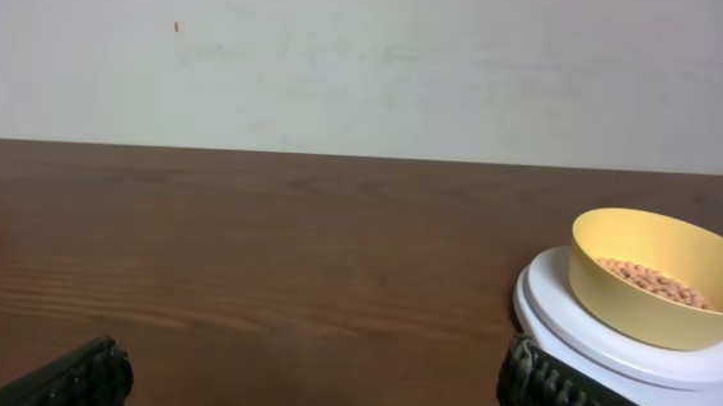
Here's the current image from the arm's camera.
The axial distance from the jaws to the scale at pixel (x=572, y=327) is 15.3 cm.
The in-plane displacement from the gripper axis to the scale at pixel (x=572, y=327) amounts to 17.5 cm right and 12.0 cm down.
